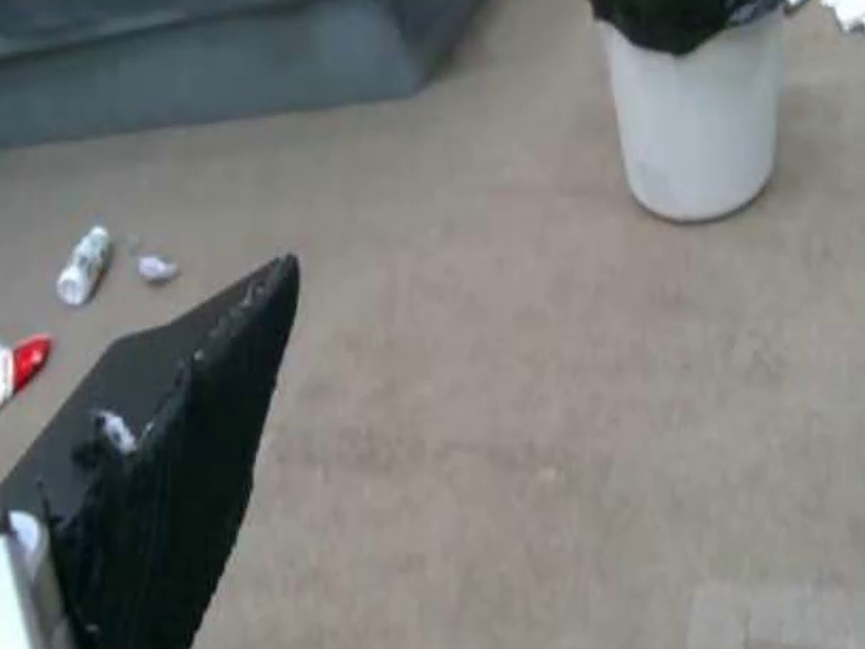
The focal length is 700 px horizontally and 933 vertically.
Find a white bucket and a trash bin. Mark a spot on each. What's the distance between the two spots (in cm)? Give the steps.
White bucket: pixel (699, 111), depth ≈ 82.0 cm
Trash bin: pixel (680, 9), depth ≈ 75.2 cm
Offset in the image plane ≈ 7.9 cm
Depth offset = 82.0 - 75.2 = 6.8 cm
Distance = √(offset in the image plane² + depth offset²) = √(7.9² + 6.8²) = 10.4 cm
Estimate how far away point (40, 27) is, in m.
1.50
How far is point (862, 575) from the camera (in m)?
0.56
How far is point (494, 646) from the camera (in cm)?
58.9
